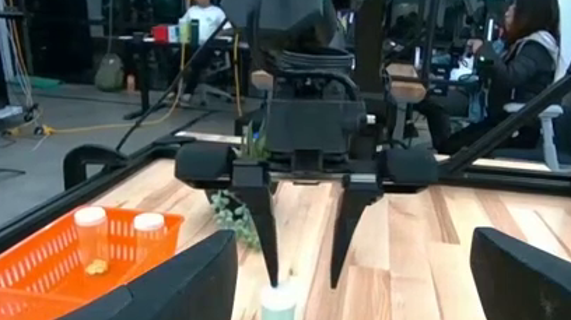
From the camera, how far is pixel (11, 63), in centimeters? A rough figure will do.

Roughly 369 centimeters.

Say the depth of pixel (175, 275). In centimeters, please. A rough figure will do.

Roughly 8 centimeters.

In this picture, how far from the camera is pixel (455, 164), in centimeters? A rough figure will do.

Roughly 74 centimeters.

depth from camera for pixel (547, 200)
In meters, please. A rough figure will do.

Roughly 0.69 meters.

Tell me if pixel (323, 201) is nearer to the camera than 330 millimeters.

No.

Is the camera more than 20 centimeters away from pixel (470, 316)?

Yes.

